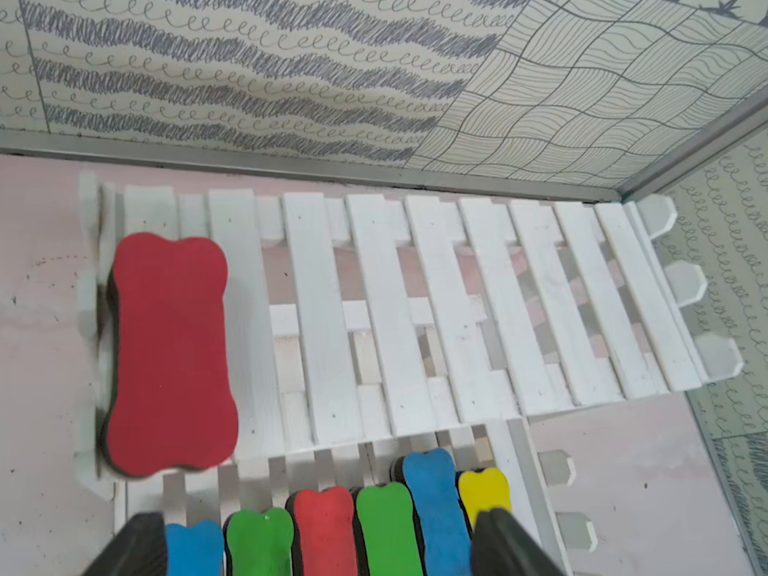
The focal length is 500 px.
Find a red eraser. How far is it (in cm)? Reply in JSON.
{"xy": [174, 422], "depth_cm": 14.5}
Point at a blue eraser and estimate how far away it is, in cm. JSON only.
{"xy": [428, 470], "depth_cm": 32.0}
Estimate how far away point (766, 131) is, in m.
0.616
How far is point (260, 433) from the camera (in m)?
0.171
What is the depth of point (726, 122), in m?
0.637
